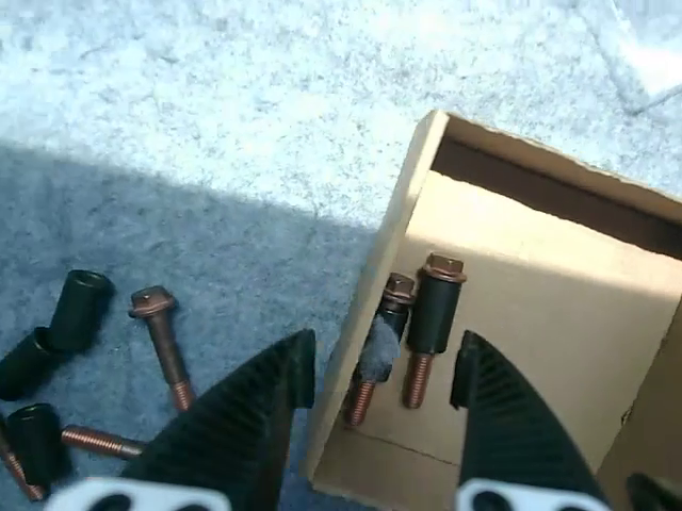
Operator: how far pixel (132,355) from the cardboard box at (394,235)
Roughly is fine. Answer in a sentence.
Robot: The segment joining pixel (132,355) and the cardboard box at (394,235) has a length of 0.14 m.
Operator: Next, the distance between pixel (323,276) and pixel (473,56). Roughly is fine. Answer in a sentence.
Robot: The distance from pixel (323,276) to pixel (473,56) is 0.12 m.
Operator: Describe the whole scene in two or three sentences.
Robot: An open cardboard box sits on a mottled blue-grey surface, with two copper-coloured bolts fitted with dark sleeves inside it. More bolts and loose dark cylindrical sleeves lie to the left of the box. Two black gripper fingers reach in from the bottom, and a shadow covers the lower part of the scene.
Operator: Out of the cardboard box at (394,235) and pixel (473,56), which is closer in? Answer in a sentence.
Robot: Of the two, the cardboard box at (394,235) and pixel (473,56), the one nearest the camera is the cardboard box at (394,235).
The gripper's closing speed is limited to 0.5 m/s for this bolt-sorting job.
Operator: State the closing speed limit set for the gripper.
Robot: The gripper's closing speed limit is 0.5 m/s.
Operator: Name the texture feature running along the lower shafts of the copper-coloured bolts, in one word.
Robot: Threads
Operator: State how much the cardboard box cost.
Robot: The photo can't show what the box cost, so I can't tell.
